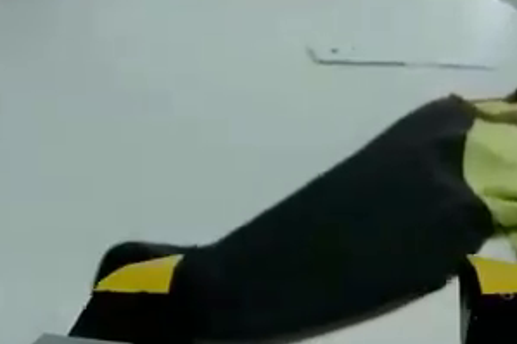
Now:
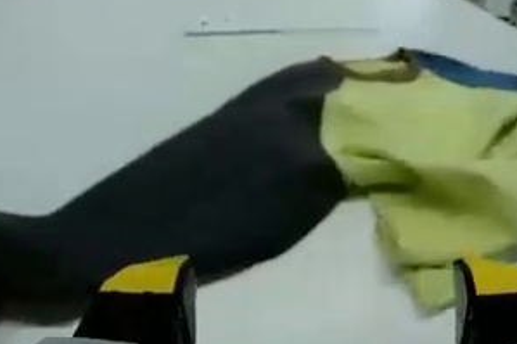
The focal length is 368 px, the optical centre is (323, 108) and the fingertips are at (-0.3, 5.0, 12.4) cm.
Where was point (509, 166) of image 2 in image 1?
out of view
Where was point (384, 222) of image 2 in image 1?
out of view
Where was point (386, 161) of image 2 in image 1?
out of view
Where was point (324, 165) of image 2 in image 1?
[474, 205]
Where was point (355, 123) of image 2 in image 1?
[496, 165]
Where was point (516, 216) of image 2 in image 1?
out of view
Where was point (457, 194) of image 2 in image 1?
out of view
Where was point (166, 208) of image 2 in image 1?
[332, 242]
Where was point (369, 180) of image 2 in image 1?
[510, 221]
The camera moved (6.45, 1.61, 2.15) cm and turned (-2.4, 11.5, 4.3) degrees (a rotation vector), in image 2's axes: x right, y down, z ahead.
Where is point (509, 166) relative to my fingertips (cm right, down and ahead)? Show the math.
Match in image 1: out of view, so can't triangulate
Depth by eye ≈ 23.9 cm
Right of the camera ≈ 13.4 cm
Down from the camera ≈ 4.2 cm
Offset = (right, down, depth) - fingertips = (13.4, 4.2, 23.9) - (-0.3, 5.0, 12.4) = (13.7, -0.8, 11.5) cm
Would closing now pinch that exact spot? no
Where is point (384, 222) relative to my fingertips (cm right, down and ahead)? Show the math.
Match in image 1: out of view, so can't triangulate
Depth by eye ≈ 22.6 cm
Right of the camera ≈ 3.9 cm
Down from the camera ≈ 7.3 cm
Offset = (right, down, depth) - fingertips = (3.9, 7.3, 22.6) - (-0.3, 5.0, 12.4) = (4.2, 2.3, 10.2) cm
Would closing now pinch that exact spot? no
